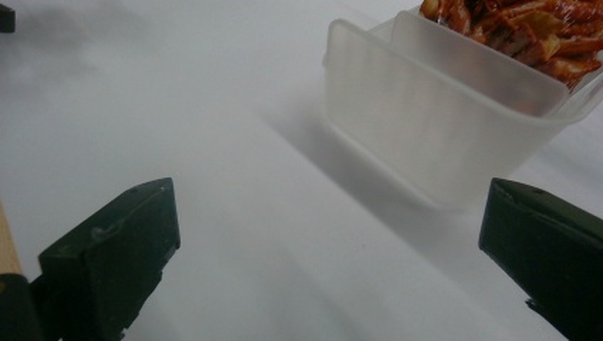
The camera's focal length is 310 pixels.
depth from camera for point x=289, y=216 That's 200 millimeters.
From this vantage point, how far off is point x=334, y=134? Somewhere near 243 millimeters.
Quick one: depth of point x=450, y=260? It's about 185 millimeters away.
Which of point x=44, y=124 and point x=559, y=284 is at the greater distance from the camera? Farther: point x=44, y=124
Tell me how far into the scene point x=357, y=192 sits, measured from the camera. Around 211 millimeters.
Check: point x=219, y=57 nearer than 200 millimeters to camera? no
